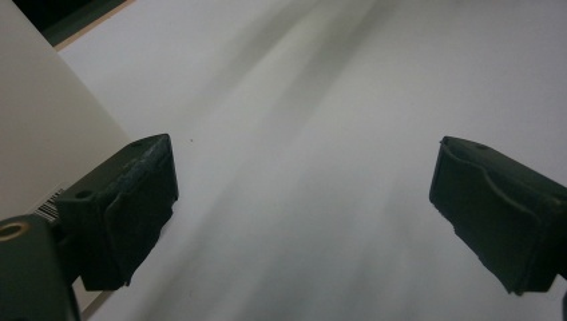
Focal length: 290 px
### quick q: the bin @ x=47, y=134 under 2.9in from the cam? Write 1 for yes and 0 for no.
0

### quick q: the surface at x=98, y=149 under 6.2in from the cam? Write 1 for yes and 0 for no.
1

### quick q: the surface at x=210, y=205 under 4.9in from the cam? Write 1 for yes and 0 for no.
0

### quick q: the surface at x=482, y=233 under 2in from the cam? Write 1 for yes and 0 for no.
0

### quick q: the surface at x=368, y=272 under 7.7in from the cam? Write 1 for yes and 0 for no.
1

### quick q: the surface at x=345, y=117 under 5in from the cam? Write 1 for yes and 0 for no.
0

